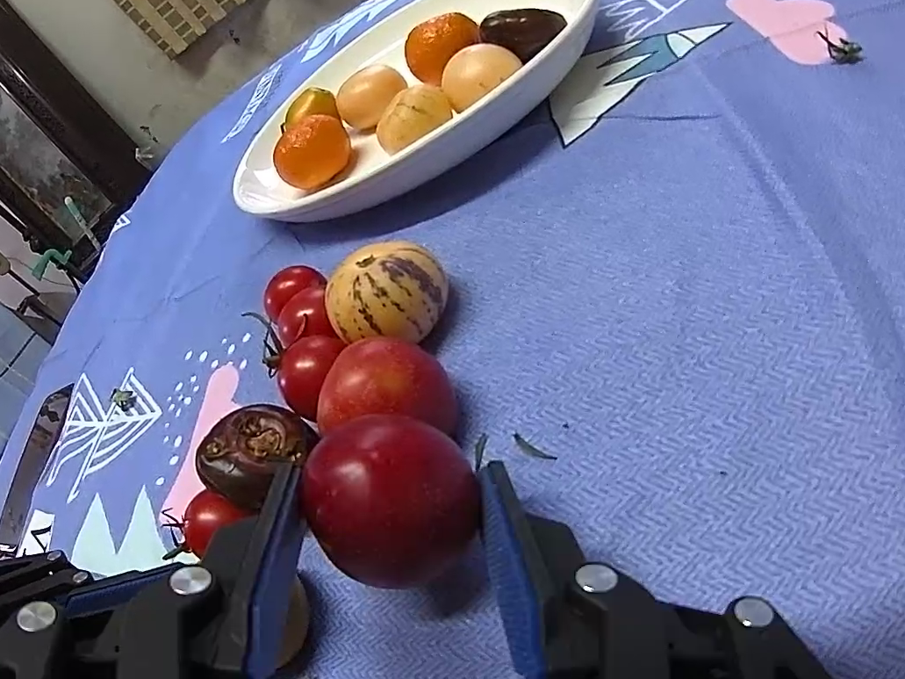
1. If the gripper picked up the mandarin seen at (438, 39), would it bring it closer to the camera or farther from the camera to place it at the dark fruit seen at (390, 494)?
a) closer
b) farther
a
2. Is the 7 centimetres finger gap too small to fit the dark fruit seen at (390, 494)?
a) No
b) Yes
a
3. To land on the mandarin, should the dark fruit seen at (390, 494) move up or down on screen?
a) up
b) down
a
